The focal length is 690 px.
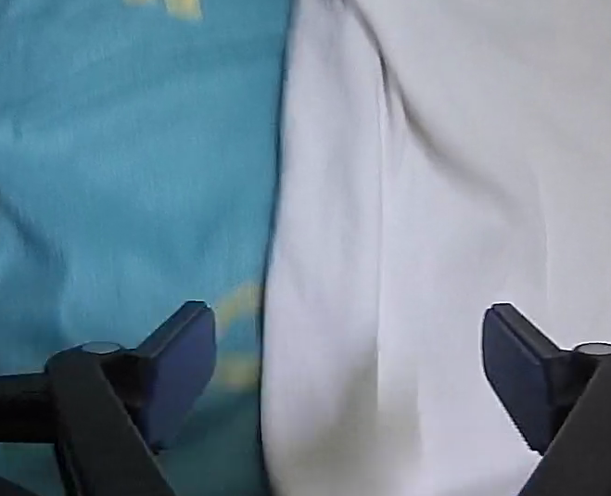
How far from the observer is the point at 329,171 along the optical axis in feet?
0.993

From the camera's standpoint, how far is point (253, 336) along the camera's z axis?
0.283 m

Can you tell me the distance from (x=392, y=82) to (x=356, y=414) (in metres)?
0.154

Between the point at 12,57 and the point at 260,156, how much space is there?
0.448 ft

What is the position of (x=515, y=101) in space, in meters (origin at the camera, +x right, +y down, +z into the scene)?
(0.110, -0.076, 0.348)

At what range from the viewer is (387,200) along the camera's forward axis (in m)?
0.312

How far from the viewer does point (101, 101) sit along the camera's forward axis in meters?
0.307

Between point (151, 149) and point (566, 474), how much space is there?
0.264m

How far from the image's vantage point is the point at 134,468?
74 mm

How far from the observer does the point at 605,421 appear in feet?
0.262

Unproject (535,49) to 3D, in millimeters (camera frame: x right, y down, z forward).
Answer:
(131, -111, 369)

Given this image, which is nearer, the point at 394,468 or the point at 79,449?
the point at 79,449

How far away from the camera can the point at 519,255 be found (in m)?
0.332

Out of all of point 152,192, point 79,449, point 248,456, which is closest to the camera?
point 79,449

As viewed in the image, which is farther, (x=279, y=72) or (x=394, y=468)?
(x=279, y=72)

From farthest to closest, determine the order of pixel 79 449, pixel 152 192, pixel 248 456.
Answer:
1. pixel 152 192
2. pixel 248 456
3. pixel 79 449

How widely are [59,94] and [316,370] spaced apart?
0.172m

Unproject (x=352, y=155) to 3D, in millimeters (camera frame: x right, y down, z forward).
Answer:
(21, -41, 308)

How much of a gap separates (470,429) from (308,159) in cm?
14.1

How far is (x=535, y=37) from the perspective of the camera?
371 mm

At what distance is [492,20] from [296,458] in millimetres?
253

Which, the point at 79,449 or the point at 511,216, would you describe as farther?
the point at 511,216

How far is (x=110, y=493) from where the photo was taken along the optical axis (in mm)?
69
